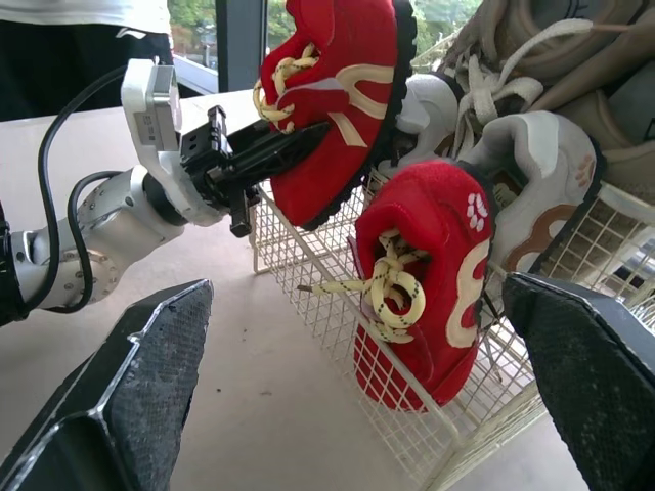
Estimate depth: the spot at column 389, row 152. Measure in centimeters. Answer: 26 cm
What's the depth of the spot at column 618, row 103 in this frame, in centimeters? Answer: 21 cm
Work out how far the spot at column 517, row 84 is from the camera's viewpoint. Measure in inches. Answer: 9 in
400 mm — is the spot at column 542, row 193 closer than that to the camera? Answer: yes
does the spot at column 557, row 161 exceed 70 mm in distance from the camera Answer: yes
